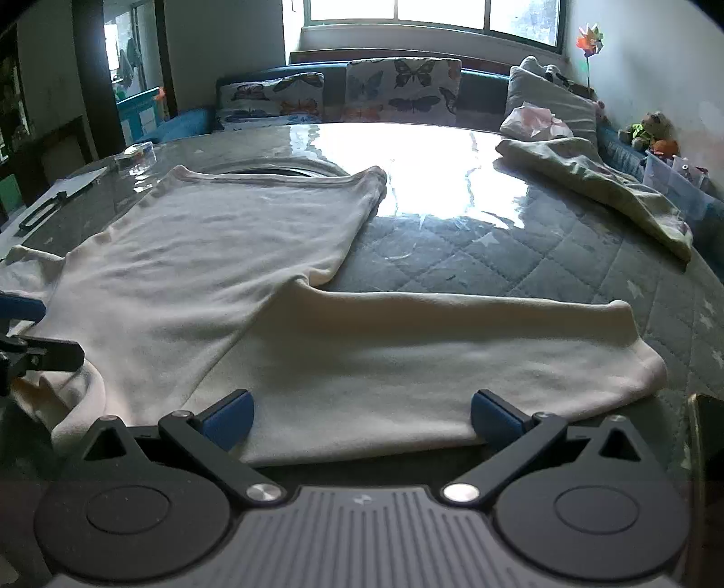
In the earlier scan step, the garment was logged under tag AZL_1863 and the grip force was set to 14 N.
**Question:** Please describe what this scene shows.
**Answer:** A pale long-sleeved garment is laid out on a shiny table, with a two-fingered gripper in front of it. Another crumpled cloth lies on the far right side of the table. Behind it are a blue sofa with butterfly-patterned cushions and a bright window.

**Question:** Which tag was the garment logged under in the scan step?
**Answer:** The garment was logged under tag AZL_1863.

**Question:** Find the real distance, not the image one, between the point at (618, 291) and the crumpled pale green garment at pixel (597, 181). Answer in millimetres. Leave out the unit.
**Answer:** 193

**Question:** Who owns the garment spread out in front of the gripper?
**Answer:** I can't tell who owns it from the photo.

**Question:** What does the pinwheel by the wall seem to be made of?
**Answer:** It looks like thin, colourful plastic on a stick.

